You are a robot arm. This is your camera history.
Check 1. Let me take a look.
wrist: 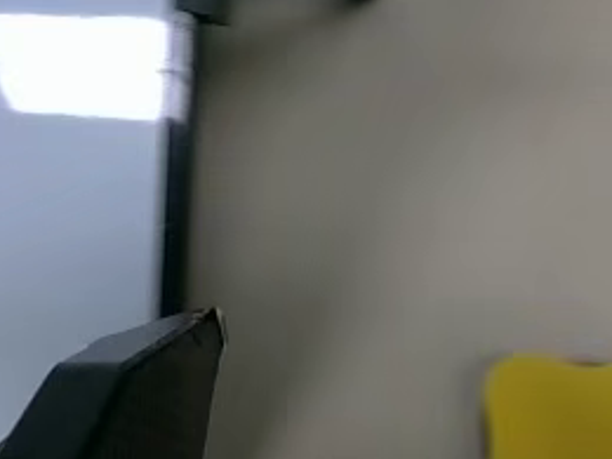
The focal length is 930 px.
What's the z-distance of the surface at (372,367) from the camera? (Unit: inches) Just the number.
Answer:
7.7
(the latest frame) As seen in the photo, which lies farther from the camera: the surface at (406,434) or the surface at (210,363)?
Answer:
surface at (406,434)
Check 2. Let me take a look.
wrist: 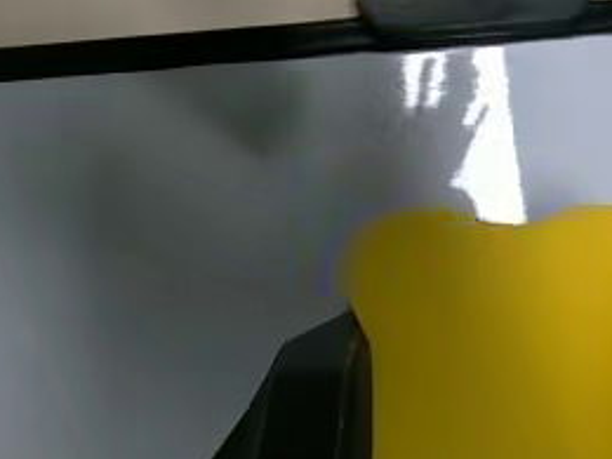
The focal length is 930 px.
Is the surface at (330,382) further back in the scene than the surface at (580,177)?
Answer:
Nope.
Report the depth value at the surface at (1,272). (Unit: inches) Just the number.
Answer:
4.4
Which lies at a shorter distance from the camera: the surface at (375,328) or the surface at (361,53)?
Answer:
surface at (375,328)
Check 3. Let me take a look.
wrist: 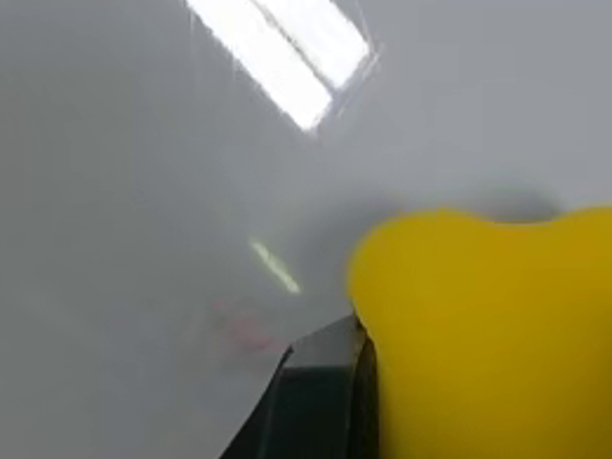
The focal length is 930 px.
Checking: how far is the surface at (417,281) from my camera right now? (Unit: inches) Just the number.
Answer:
3.7
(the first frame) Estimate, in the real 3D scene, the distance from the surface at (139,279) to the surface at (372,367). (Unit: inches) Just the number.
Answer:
2.1
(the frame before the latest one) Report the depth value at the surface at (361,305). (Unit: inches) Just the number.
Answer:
3.7
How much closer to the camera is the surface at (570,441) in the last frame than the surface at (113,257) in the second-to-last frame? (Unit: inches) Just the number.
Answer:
1.1
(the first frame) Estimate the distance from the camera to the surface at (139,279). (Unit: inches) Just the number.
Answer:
6.9
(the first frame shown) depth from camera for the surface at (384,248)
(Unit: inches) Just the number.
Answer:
8.0
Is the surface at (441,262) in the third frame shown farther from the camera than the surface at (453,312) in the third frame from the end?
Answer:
Nope.
